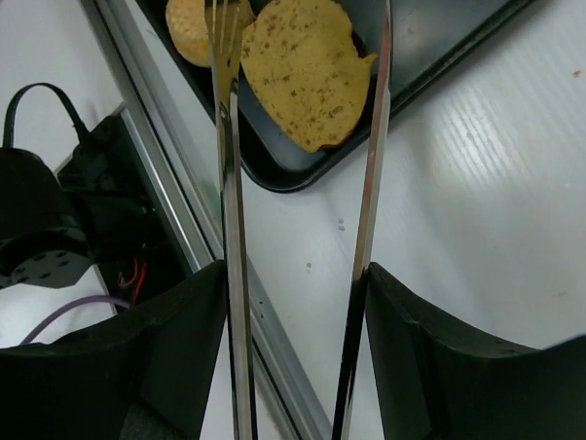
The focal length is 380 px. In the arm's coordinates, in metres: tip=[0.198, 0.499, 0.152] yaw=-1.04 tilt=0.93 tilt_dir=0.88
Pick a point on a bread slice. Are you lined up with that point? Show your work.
Bread slice: at (305, 71)
Going straight down, the gripper lands at: (379, 244)
Offset right in the image ≈ -0.042 m
Offset up in the image ≈ 0.115 m
Image right, in the arm's axes = (cos(yaw), sin(yaw)) = (cos(-1.04), sin(-1.04)) = (0.506, -0.862)
Image up, in the arm's axes = (-sin(yaw), cos(yaw)) = (0.862, 0.506)
Move = offset right × image right + offset up × image up = -0.042 × (0.506, -0.862) + 0.115 × (0.862, 0.506) = (0.078, 0.094) m
Target = tip + move = (0.198, 0.499) + (0.078, 0.094) = (0.276, 0.593) m
Length of the move = √(0.078² + 0.094²) = 0.122 m
Lined up (within 0.02 m)? 0.122 ≥ 0.02, so no
